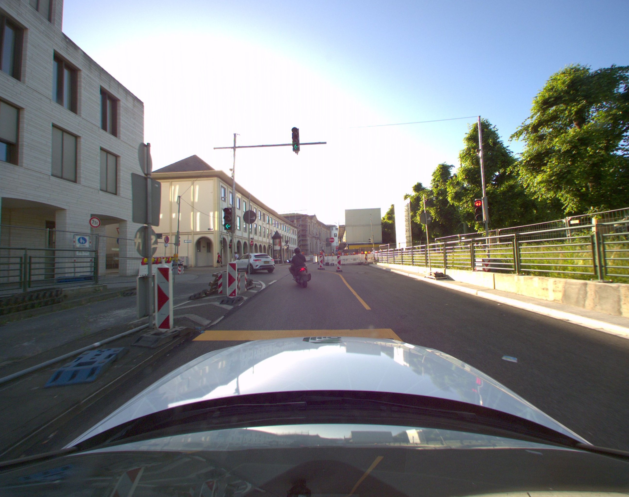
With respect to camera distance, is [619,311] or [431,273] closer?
[619,311]

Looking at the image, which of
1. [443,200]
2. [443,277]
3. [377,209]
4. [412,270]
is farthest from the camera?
[377,209]

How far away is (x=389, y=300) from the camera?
699 centimetres

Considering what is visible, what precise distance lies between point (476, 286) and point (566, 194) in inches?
269

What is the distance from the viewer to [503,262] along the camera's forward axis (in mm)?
8584

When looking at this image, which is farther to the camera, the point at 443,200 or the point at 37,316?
the point at 443,200

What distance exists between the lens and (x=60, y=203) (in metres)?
11.7

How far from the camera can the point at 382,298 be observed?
7291 millimetres

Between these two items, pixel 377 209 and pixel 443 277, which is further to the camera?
pixel 377 209

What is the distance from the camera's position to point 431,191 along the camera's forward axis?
25386 mm

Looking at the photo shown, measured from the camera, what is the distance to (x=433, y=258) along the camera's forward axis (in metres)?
13.6

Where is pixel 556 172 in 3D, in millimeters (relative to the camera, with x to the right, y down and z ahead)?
(10613, -3298, 10504)

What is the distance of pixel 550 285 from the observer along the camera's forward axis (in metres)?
5.87

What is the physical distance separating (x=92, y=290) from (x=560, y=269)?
14505 mm

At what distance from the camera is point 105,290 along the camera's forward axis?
8419mm

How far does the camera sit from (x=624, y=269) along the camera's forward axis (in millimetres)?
5451

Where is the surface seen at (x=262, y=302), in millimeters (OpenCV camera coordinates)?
(-1668, 1611, 6952)

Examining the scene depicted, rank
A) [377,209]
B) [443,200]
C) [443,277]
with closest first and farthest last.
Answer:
[443,277] → [443,200] → [377,209]

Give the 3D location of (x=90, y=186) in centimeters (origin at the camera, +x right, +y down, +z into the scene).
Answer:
(-1286, -339, 1328)

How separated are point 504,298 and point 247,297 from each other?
7607 mm

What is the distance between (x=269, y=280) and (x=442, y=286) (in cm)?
819

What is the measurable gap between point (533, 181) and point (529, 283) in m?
9.26

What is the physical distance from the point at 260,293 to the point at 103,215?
12.6m
